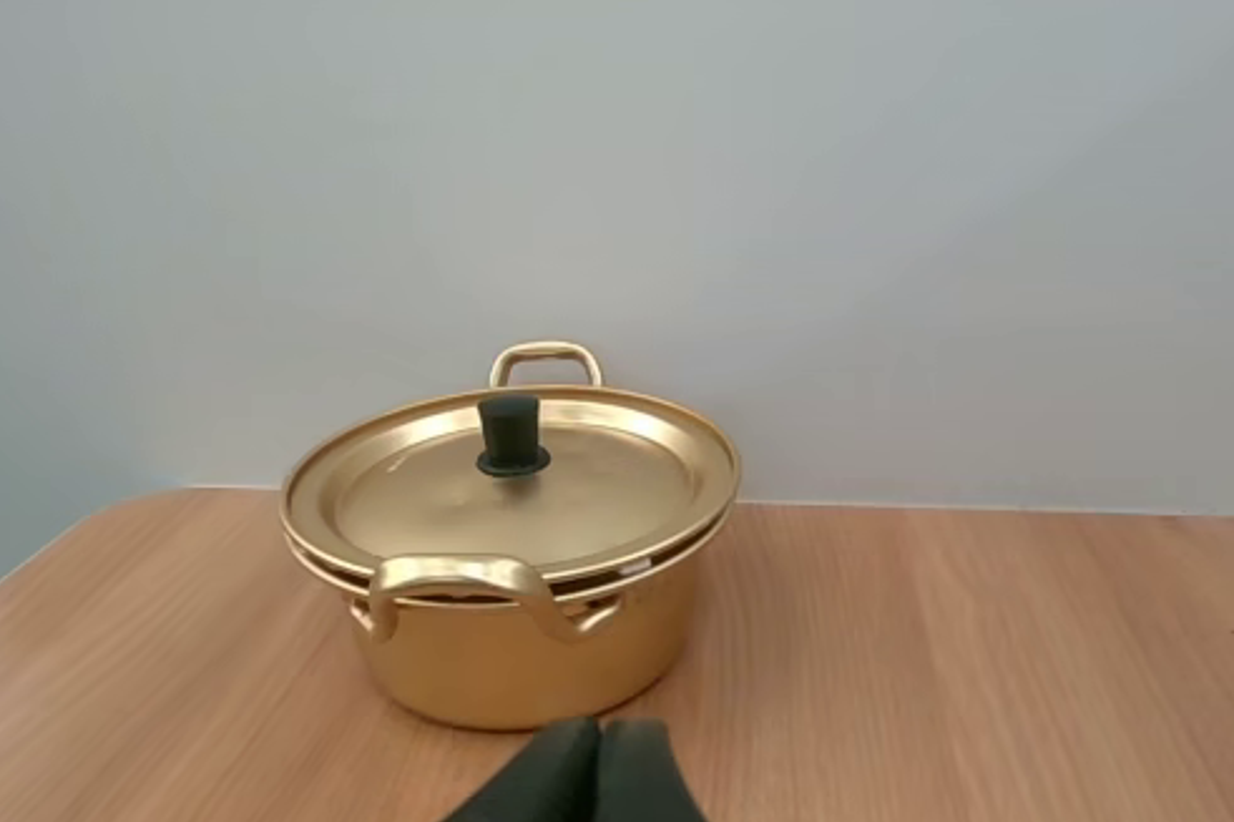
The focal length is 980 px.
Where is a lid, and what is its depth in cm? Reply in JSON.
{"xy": [574, 478], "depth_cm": 36.5}
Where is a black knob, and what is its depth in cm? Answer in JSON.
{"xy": [511, 453], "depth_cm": 36.3}
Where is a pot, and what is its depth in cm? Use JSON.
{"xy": [506, 539], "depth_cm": 32.3}
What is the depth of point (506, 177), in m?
0.436
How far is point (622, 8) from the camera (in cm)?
39.8
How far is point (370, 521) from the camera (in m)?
0.340
